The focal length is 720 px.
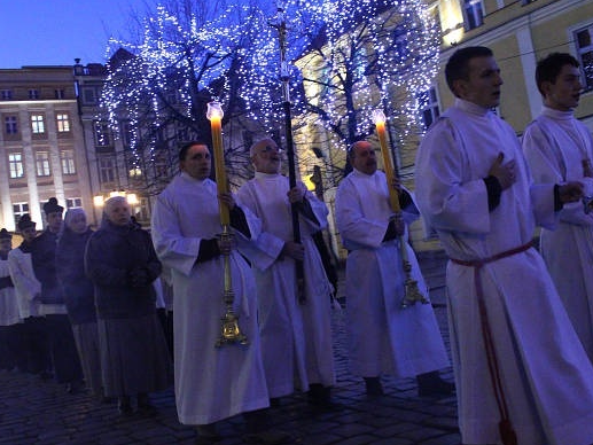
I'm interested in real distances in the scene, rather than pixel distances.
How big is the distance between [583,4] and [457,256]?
22.2 m

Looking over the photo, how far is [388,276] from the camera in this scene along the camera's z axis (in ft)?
19.7

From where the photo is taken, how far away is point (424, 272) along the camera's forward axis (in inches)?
827

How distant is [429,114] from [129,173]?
46.7 feet

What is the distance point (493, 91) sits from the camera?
369 cm

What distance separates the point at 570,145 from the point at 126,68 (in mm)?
23690

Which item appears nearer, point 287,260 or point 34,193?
point 287,260

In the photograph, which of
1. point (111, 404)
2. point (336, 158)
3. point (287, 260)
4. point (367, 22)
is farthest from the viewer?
point (336, 158)

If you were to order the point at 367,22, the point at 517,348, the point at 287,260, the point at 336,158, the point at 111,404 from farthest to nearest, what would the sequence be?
1. the point at 336,158
2. the point at 367,22
3. the point at 111,404
4. the point at 287,260
5. the point at 517,348

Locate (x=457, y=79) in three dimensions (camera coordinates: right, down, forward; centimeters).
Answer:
(84, -74, 376)

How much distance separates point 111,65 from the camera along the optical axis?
2785 cm

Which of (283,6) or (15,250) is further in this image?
(283,6)

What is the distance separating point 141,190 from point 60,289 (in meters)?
29.4

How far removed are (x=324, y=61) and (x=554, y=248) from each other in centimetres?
2084

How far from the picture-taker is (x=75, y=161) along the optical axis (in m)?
52.0

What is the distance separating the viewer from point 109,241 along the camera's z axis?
22.4 feet

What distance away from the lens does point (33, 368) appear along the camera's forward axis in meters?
10.9

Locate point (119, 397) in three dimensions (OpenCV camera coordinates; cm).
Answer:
(-165, 163, 665)

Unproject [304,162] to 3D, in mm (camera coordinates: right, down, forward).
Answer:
(321, -2432, 28947)

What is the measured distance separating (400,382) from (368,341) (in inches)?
30.7

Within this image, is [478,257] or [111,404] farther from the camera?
[111,404]

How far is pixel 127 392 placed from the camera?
259 inches

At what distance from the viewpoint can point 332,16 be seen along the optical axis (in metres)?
23.7
